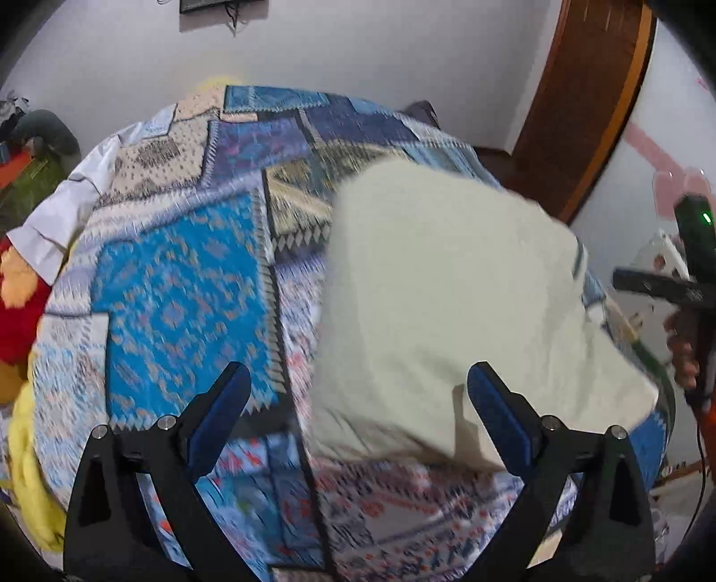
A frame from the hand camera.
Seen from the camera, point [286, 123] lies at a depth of 519mm.
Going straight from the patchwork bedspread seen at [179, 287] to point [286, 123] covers 441mm.
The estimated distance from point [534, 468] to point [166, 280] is 371mm.
